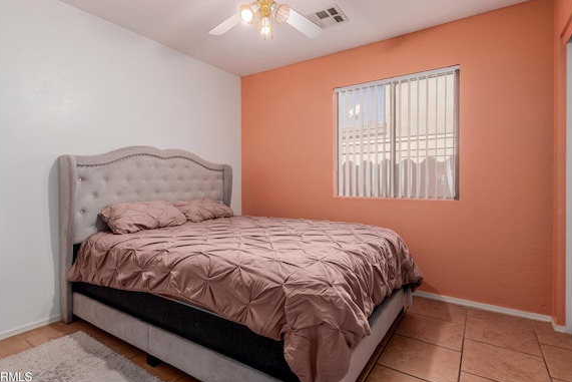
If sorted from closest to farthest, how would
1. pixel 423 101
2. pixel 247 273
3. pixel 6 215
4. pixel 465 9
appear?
pixel 247 273, pixel 6 215, pixel 465 9, pixel 423 101

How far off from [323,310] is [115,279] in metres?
1.46

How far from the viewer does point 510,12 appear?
2486mm

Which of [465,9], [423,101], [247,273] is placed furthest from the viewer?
[423,101]

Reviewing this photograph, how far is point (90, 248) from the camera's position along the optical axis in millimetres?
2255

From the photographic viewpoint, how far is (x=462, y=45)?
2.70 m

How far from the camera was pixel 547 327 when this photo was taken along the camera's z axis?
234 centimetres

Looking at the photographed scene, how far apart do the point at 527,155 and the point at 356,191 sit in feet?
5.07

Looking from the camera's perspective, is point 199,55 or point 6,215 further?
point 199,55

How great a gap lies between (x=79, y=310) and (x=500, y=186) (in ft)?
11.8

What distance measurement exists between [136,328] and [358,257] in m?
1.44

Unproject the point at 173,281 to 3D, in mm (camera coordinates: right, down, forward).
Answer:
(-620, 495, 1644)

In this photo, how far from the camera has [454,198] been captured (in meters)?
2.88

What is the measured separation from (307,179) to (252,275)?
2366mm

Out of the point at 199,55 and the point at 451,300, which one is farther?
the point at 199,55

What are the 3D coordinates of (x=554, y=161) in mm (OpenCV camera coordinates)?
(2096, -230, 2350)

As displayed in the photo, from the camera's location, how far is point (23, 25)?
2.18 meters

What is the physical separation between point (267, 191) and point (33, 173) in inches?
96.3

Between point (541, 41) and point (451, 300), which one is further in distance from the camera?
point (451, 300)

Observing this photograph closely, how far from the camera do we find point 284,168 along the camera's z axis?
385 centimetres

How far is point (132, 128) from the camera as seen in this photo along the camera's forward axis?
292cm

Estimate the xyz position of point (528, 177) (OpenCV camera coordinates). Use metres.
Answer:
(2.00, -0.11, 2.48)

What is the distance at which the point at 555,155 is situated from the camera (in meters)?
2.32
